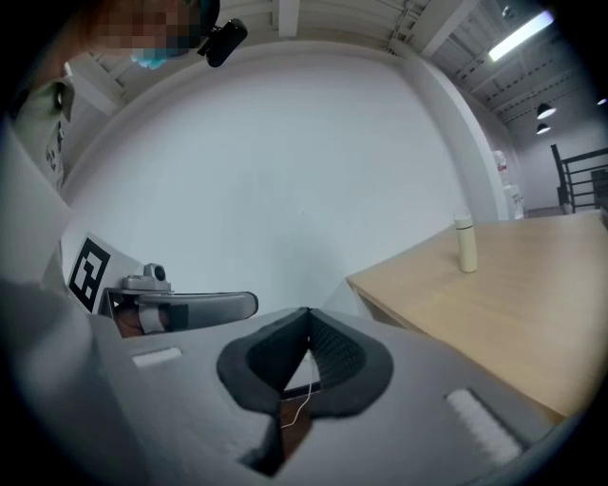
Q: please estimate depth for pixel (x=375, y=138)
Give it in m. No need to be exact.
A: 0.68 meters.
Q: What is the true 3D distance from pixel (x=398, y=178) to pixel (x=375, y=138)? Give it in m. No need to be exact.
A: 0.27 meters.
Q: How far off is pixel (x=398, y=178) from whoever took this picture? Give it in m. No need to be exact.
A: 0.69 meters.
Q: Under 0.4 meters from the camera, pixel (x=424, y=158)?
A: No.
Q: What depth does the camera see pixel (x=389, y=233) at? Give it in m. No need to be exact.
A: 0.67 meters.
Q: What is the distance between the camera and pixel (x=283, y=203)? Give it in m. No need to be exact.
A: 0.62 meters.
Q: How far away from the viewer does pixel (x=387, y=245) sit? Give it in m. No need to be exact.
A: 0.66 meters.
